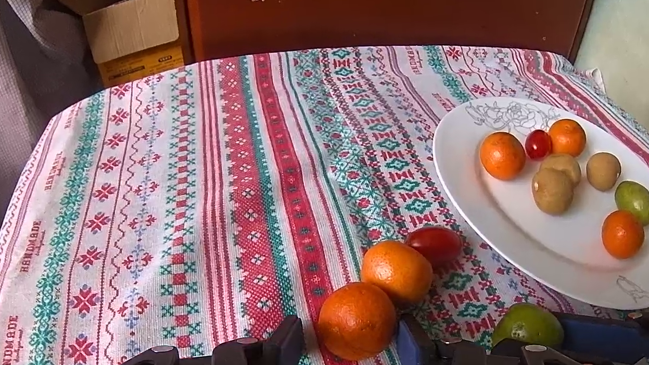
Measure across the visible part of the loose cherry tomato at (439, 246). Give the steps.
Real size ≈ 2.3 cm
Edge pixels: (420, 228), (454, 259)
Apparent size = √((454 − 420)² + (259 − 228)²) = 46 px
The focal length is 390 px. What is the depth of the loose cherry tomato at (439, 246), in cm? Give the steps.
Depth = focal length × real size / apparent size = 390 × 2.3 / 46 = 19.5 cm
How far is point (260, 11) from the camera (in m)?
0.295
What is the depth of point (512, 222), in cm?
21.4
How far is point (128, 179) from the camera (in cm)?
22.8
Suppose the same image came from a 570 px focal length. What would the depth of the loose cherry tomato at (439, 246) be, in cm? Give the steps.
Depth = focal length × real size / apparent size = 570 × 2.3 / 46 = 28.5 cm
